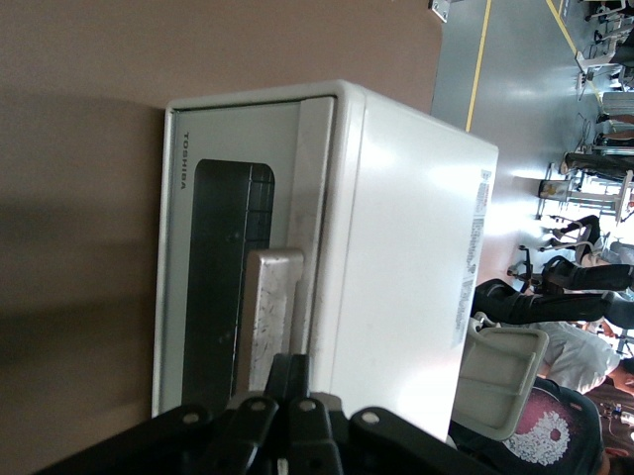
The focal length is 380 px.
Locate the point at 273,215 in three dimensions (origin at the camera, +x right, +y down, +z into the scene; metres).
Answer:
(-0.026, -0.013, 0.211)

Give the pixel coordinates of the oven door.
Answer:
(220, 267)

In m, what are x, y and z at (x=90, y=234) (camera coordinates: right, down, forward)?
(-0.177, -0.003, 0.291)

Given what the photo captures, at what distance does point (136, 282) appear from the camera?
0.322m

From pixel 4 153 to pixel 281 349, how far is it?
223mm

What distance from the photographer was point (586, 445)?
4.500 ft

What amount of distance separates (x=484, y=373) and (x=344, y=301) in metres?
1.339

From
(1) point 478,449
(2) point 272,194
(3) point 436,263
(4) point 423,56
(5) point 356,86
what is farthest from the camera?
(1) point 478,449

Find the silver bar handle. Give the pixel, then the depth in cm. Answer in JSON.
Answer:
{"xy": [272, 315], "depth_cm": 18.3}

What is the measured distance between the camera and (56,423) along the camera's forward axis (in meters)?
0.297

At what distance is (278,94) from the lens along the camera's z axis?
0.659 ft

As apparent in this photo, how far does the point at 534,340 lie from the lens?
4.257 ft

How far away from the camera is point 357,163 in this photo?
7.25 inches

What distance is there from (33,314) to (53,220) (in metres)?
0.069

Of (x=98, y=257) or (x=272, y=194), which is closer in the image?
(x=272, y=194)

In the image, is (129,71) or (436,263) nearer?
(436,263)

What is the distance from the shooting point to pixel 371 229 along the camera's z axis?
20.2cm

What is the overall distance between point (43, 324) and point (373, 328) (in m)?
0.242

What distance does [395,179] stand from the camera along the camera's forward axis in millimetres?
210
